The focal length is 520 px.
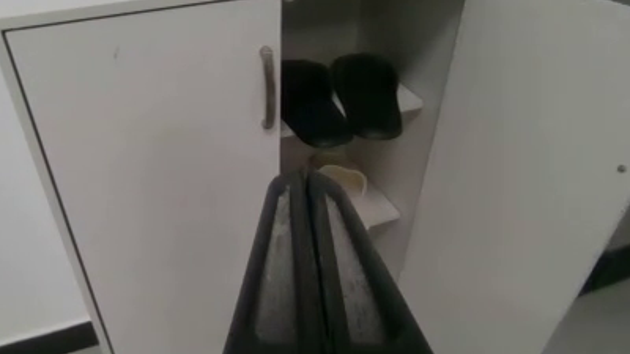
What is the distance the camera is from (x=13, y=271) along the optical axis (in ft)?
2.672

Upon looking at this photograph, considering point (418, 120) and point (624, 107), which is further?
point (418, 120)

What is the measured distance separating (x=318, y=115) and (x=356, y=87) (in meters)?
0.093

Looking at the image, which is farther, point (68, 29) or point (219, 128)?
point (219, 128)

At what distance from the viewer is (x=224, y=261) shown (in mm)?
622

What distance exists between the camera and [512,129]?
2.047ft

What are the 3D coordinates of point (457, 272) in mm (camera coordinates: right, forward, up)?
(206, 779, -142)

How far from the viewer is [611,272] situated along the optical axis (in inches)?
52.96

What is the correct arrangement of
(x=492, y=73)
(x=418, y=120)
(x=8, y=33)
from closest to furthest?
(x=8, y=33)
(x=492, y=73)
(x=418, y=120)

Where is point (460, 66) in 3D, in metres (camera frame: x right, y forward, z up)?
(0.171, 0.650, 0.131)

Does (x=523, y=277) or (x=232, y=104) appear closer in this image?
(x=232, y=104)

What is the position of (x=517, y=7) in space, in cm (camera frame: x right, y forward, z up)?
(20.4, 56.3, 17.3)

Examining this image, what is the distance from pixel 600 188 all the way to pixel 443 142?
201 millimetres

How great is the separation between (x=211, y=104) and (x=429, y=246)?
1.480ft

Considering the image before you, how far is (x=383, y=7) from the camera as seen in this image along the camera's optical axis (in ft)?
2.506

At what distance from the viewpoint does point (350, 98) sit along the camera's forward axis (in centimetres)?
69.8

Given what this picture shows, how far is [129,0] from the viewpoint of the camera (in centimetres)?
40.4

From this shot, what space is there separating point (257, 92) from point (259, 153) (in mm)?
72

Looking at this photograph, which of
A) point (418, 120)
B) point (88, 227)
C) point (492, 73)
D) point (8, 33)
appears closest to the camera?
point (8, 33)

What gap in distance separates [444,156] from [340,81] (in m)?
0.174

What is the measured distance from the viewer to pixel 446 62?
26.33 inches

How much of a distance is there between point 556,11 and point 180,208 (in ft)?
1.388

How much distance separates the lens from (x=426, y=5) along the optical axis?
0.677 metres
